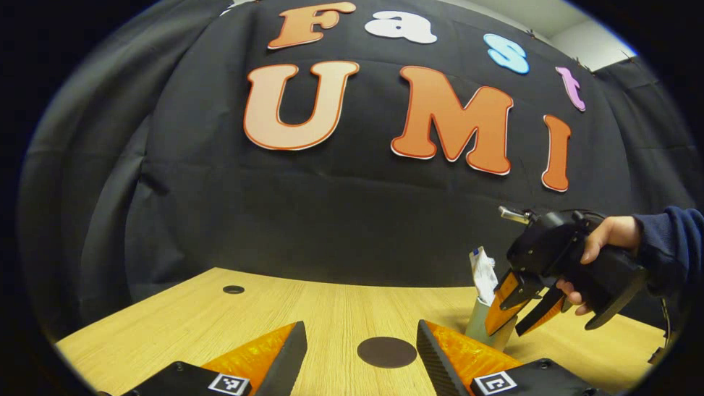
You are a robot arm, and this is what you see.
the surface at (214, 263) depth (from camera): 64.3 centimetres.
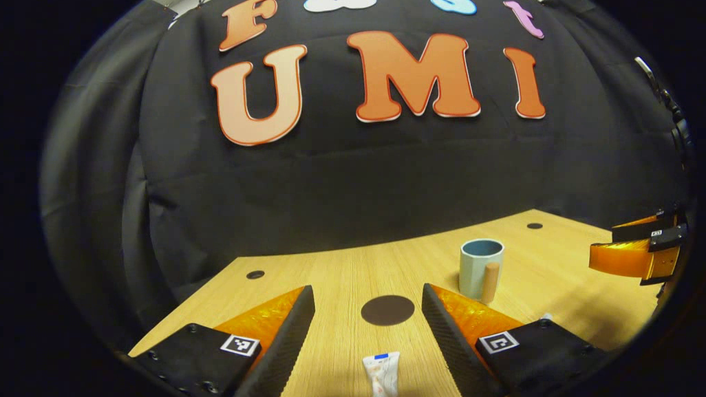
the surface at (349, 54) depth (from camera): 49.8 centimetres.
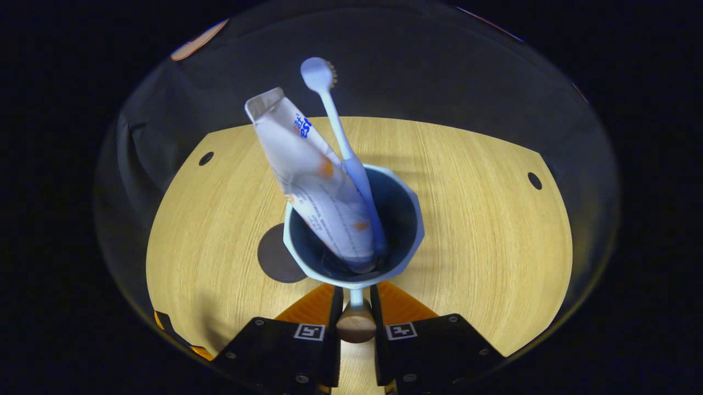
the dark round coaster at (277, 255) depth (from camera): 22.4 centimetres.
